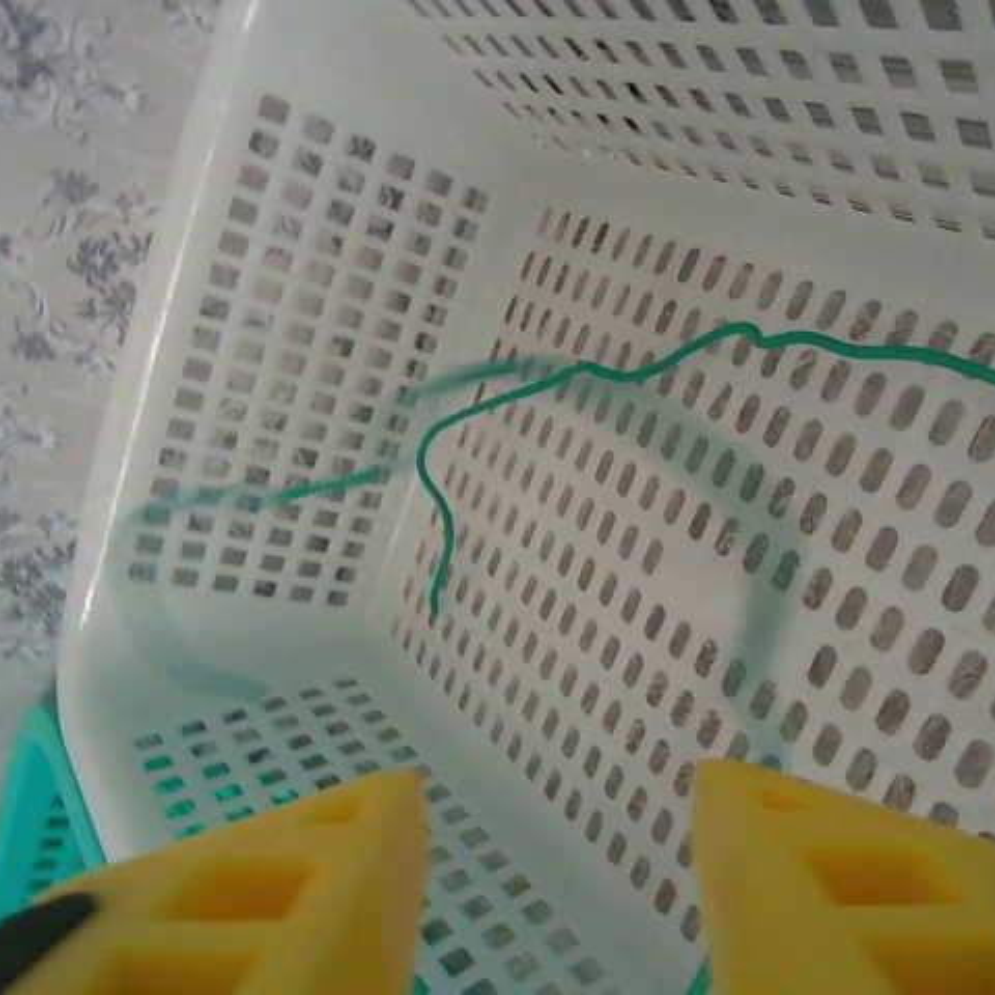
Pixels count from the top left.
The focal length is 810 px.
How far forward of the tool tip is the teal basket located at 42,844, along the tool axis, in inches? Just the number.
6.2
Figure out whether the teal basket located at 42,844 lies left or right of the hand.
left
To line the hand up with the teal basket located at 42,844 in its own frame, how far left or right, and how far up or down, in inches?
left 7.8 / down 7.3
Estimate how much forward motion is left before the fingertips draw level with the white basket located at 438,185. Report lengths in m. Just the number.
0.220
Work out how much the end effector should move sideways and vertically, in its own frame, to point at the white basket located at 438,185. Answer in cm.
left 3.8 / up 5.1
